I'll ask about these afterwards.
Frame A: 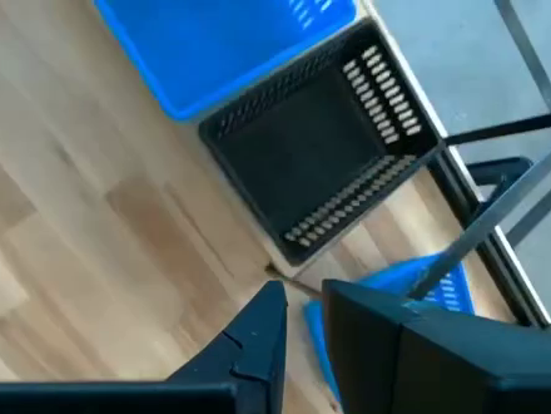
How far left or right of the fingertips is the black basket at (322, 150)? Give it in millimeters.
right 39
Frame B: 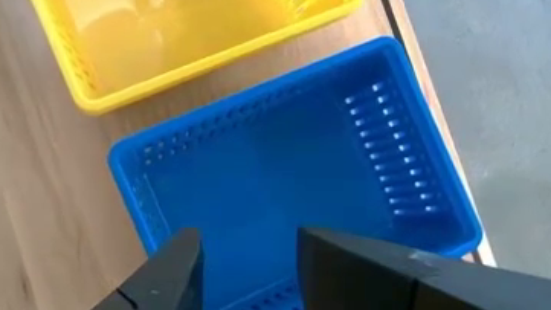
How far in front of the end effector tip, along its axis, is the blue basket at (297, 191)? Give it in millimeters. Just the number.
203
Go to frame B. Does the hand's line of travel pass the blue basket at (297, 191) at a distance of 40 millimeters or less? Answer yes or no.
No.
